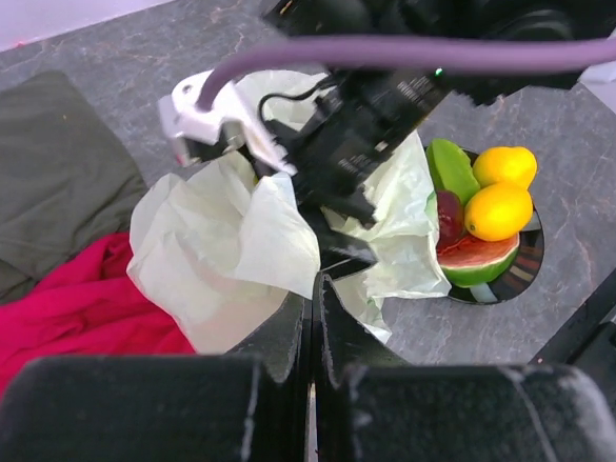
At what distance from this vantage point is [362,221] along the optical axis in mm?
283

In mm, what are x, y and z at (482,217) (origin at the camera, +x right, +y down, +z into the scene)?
(197, -15, 459)

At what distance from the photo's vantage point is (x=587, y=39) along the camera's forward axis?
181mm

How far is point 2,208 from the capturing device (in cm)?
41.4

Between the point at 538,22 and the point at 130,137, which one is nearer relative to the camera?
the point at 538,22

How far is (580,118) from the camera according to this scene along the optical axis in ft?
2.225

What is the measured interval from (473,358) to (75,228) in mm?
454

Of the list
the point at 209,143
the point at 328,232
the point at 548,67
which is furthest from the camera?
the point at 328,232

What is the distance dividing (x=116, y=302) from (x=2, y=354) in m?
0.099

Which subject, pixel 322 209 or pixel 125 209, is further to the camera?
pixel 125 209

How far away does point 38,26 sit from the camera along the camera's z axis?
0.545 metres

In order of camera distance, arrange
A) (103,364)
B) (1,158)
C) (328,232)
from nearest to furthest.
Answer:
(103,364)
(328,232)
(1,158)

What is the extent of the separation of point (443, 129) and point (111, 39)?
19.37 inches

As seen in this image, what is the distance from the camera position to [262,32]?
2.071ft

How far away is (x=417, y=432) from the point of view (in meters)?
0.030

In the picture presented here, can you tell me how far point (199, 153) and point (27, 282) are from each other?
0.276 metres

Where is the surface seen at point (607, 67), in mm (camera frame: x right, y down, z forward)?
(152, -83, 204)

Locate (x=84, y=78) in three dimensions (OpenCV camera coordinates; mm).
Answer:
(-291, -199, 540)

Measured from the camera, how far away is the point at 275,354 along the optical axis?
81mm

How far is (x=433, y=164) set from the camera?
51.5cm

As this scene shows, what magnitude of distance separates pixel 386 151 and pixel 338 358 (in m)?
0.194

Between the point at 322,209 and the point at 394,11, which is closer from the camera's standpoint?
the point at 394,11

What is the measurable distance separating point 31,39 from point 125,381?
0.682 meters
